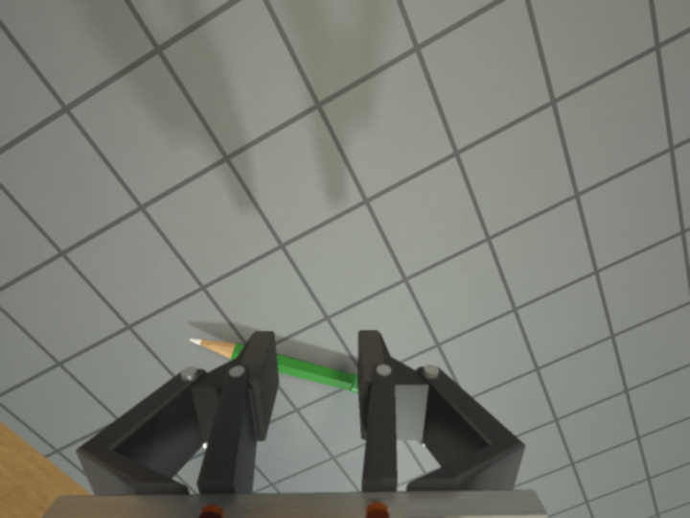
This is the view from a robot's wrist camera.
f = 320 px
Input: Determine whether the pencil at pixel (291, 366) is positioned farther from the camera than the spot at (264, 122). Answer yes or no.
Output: Yes.
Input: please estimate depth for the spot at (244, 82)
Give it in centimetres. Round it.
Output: 13 centimetres.
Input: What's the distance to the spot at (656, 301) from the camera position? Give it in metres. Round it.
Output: 0.18 metres.
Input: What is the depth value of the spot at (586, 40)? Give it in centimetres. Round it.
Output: 14 centimetres.
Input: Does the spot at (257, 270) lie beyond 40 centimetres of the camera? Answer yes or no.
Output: No.
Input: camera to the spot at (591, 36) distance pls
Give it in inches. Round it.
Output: 5 inches.
